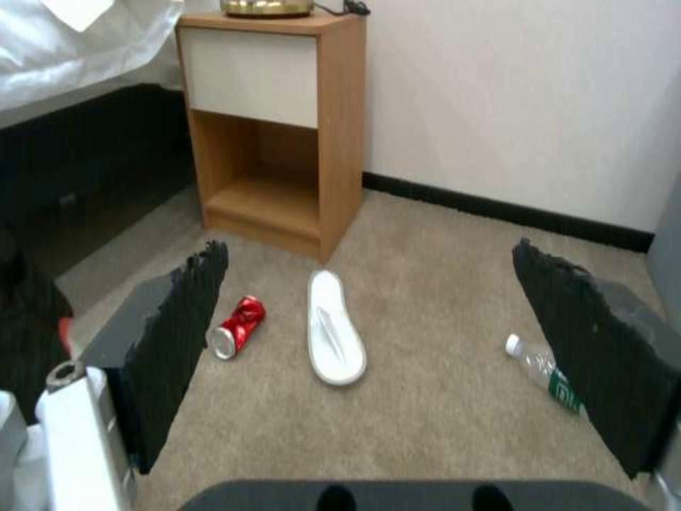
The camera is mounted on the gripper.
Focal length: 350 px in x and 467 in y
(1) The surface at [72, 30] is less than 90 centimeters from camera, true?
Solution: Yes.
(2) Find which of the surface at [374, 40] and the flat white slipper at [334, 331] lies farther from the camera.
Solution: The surface at [374, 40].
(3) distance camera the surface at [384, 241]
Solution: 99.0 centimeters.
